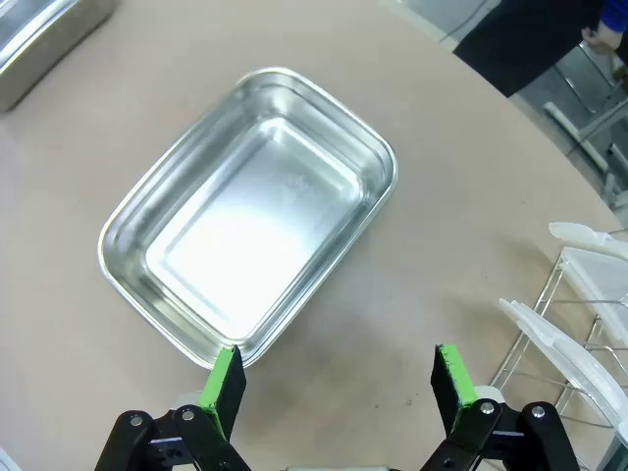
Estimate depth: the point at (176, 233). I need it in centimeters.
Around 25.6 cm
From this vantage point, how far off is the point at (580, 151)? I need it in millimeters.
Around 1370 mm
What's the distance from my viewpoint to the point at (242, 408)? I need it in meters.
Around 0.241 m
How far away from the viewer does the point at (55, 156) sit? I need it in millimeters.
Around 257 mm
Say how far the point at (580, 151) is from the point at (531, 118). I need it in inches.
Around 13.4 in
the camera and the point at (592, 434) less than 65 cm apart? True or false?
True
